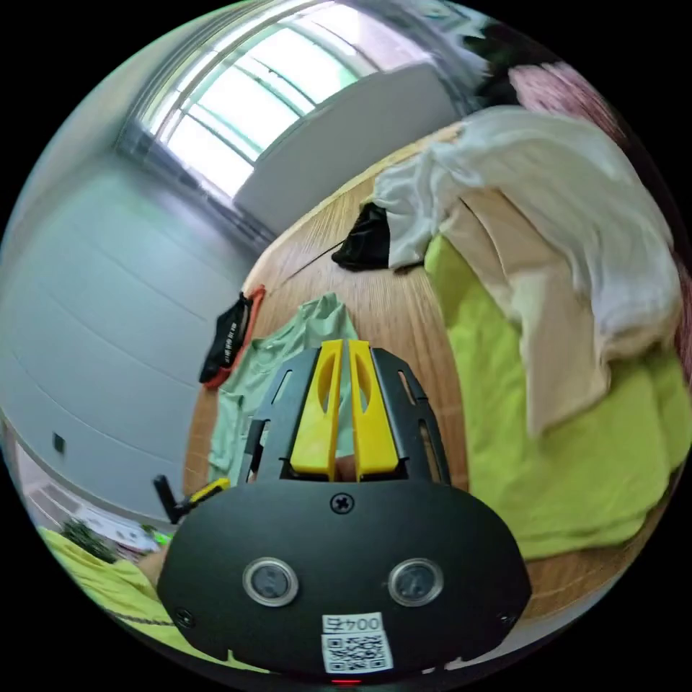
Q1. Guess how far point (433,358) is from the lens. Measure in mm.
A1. Roughly 211 mm

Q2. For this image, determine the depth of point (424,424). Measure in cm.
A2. Roughly 7.3 cm

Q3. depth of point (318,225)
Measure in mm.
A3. Roughly 791 mm

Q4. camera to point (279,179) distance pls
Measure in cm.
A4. Roughly 144.6 cm

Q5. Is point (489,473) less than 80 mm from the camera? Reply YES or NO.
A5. NO

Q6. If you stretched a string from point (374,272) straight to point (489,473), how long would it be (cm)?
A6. Roughly 34.3 cm

